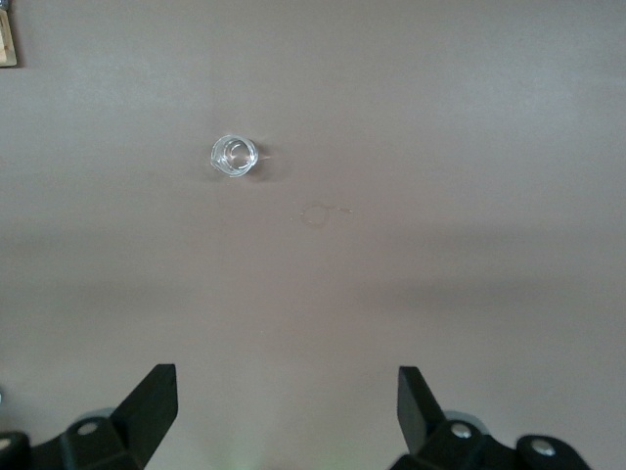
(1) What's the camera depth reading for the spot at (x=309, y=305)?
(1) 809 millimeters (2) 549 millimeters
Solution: 2
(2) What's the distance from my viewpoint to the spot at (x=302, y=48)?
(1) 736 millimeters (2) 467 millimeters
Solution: 2
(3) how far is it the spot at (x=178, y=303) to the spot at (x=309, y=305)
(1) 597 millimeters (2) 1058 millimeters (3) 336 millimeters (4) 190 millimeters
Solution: 4
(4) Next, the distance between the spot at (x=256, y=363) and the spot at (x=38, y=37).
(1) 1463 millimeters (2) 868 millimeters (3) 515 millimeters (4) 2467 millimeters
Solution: 3
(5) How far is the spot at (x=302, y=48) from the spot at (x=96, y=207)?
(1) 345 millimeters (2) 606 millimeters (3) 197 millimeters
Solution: 1
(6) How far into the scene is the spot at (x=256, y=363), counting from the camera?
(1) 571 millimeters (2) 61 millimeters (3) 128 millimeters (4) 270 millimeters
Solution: 1
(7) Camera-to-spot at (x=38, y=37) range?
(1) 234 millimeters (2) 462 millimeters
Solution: 2
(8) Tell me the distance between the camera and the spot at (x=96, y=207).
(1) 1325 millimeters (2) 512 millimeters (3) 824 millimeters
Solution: 2
